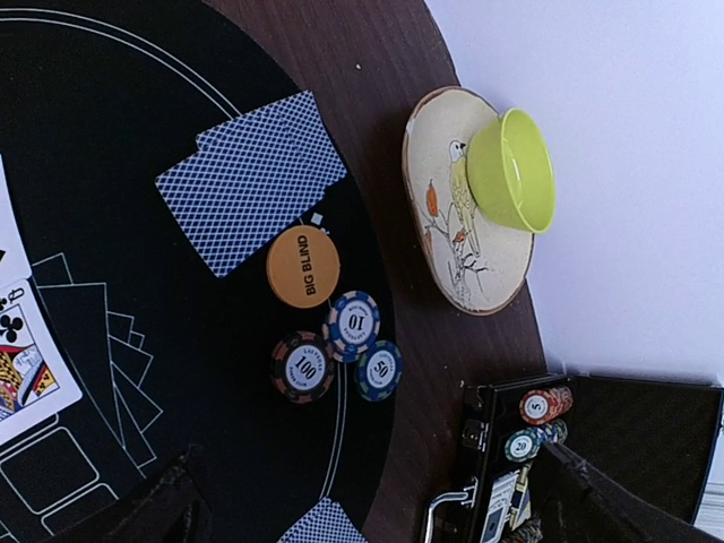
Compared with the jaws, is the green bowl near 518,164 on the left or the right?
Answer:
Right.
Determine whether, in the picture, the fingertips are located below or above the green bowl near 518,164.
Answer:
In the picture, the fingertips are below the green bowl near 518,164.
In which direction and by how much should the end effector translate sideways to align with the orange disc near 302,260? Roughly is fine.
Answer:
Probably 4 centimeters left.
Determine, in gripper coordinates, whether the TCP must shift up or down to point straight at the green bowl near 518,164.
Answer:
It's up.
